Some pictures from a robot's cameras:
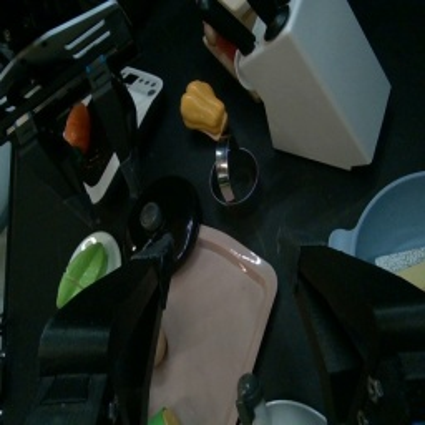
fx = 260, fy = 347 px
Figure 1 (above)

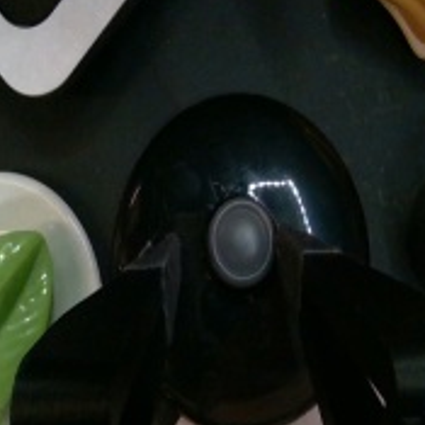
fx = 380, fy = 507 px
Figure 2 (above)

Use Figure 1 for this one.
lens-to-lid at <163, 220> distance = 33 cm
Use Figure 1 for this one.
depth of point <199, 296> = 30 cm
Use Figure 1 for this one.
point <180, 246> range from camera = 31 cm
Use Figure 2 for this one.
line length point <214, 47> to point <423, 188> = 12 cm
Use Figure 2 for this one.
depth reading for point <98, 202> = 19 cm
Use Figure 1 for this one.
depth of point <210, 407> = 26 cm
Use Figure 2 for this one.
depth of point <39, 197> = 18 cm
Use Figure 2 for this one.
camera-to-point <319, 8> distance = 20 cm
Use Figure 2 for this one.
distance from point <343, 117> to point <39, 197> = 15 cm
